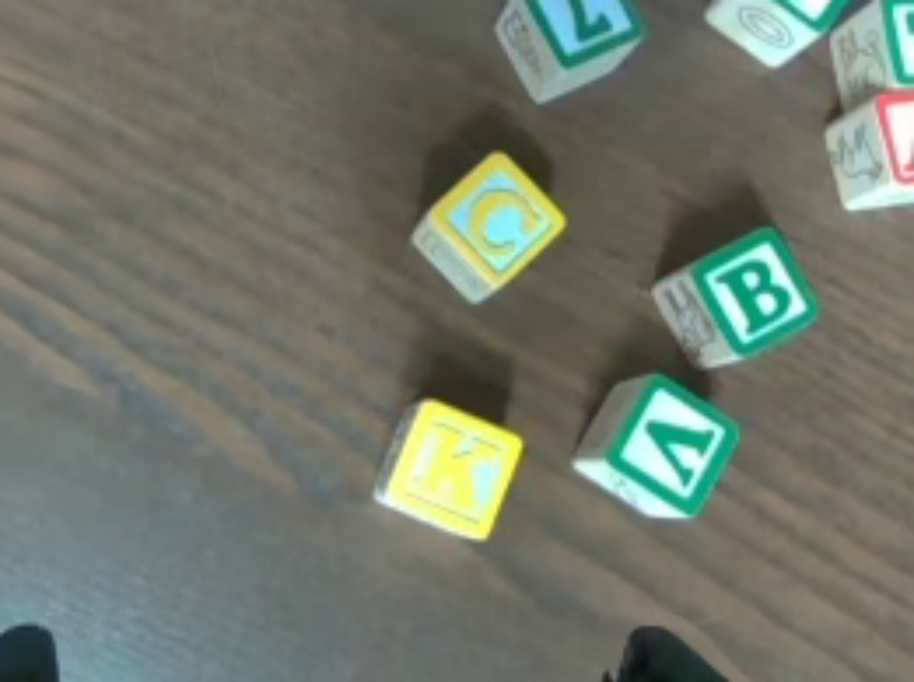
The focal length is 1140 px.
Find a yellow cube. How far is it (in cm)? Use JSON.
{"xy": [453, 452], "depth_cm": 30.9}
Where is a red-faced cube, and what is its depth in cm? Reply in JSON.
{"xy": [905, 145], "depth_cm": 33.9}
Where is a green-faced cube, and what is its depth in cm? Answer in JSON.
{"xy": [572, 29], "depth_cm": 33.4}
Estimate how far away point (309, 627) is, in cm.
32.7
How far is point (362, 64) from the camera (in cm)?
35.9
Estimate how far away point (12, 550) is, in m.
0.323
